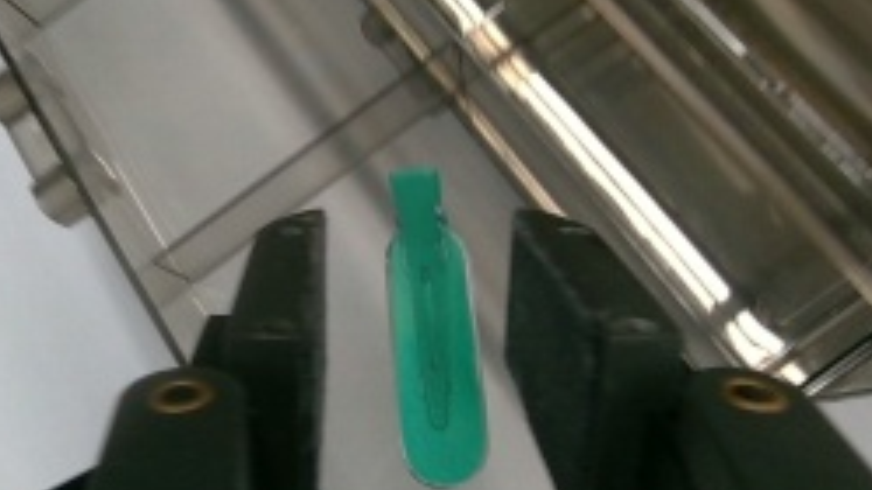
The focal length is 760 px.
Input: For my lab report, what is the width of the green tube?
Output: 0.012 metres
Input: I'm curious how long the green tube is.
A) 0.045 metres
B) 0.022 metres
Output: A
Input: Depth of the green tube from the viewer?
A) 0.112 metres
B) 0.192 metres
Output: A
